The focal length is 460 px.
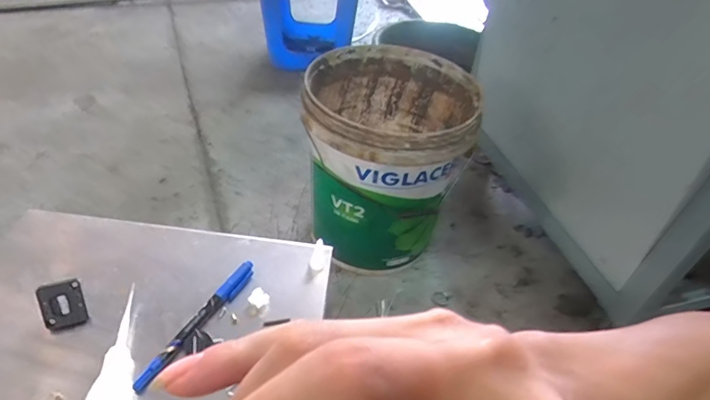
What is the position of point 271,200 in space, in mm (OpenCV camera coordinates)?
(-195, 1, 1066)

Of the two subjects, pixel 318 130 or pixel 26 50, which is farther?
pixel 26 50

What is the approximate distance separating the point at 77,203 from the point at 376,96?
696 mm

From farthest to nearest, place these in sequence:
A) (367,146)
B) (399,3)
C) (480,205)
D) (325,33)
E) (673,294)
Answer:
(399,3) → (325,33) → (480,205) → (673,294) → (367,146)

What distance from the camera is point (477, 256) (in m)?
0.991

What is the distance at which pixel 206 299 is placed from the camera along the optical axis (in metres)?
0.417

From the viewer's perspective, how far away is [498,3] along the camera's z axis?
0.898 metres

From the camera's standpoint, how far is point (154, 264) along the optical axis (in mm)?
436

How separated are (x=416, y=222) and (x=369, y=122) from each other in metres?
0.287

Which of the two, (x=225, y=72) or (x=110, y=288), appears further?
(x=225, y=72)

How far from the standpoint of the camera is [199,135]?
122.5cm

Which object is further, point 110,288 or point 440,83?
point 440,83

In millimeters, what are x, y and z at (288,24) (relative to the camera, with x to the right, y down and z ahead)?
(-245, -645, 1681)

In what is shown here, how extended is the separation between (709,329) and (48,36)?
2.035 m

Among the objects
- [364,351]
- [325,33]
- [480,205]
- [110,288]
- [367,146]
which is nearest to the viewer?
[364,351]

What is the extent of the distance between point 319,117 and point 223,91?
78.8 centimetres

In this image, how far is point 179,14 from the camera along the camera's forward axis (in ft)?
6.194

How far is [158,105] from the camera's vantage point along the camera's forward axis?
131.8 centimetres

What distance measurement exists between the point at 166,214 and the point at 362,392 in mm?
1003

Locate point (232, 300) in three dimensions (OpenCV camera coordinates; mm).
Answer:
(-110, 91, 412)

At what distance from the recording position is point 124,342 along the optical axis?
36.3 cm

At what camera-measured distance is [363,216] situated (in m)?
0.798

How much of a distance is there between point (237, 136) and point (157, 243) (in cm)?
82.2
